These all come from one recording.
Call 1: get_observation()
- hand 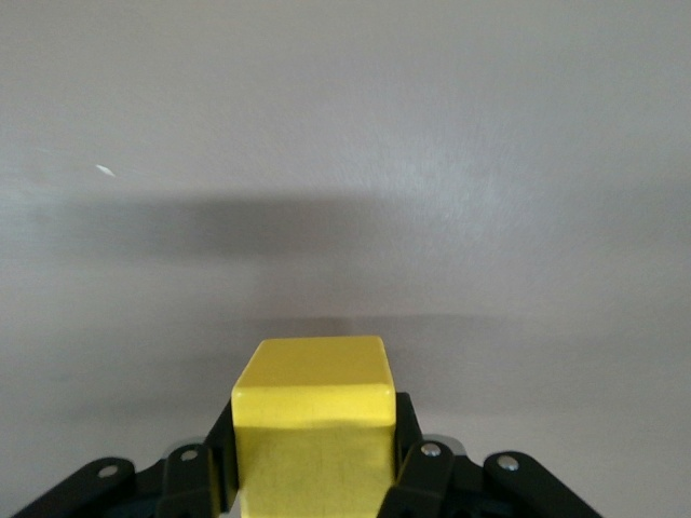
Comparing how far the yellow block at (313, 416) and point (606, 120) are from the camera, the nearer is the yellow block at (313, 416).
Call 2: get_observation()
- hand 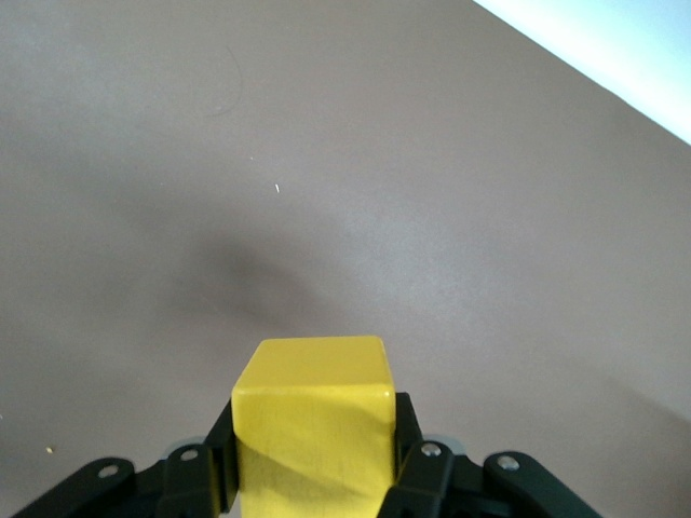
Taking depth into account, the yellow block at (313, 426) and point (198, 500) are 4.4 cm apart.
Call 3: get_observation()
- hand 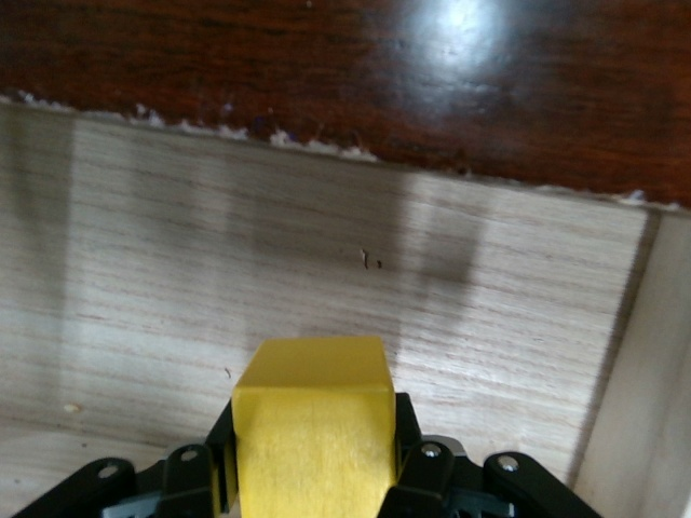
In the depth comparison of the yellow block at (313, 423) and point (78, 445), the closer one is the yellow block at (313, 423).
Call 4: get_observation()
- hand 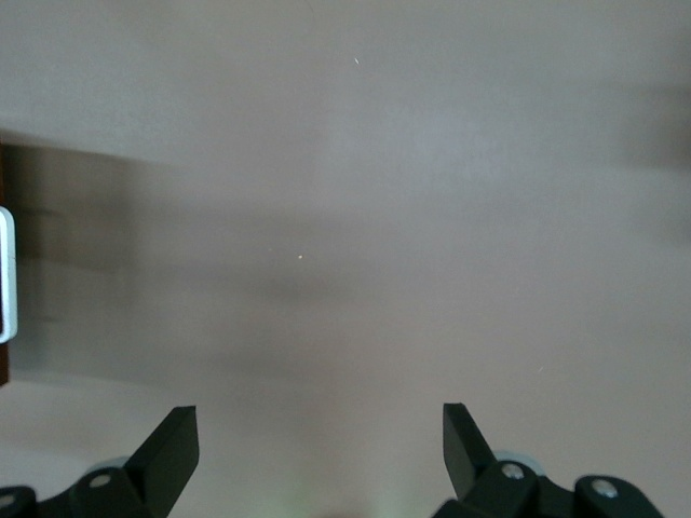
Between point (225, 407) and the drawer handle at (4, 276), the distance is 34.7 cm.
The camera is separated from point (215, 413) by 66.6 cm.
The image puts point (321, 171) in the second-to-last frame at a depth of 16.6 cm.
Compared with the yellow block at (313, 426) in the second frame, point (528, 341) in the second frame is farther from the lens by 21.5 cm.
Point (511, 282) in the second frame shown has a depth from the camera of 33.9 cm.
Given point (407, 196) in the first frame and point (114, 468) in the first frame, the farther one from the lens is point (407, 196) in the first frame.
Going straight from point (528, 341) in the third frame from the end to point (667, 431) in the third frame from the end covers 14.5 cm.
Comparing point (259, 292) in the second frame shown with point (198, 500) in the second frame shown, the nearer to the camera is point (198, 500) in the second frame shown.
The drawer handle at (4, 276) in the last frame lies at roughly 48.5 cm from the camera.
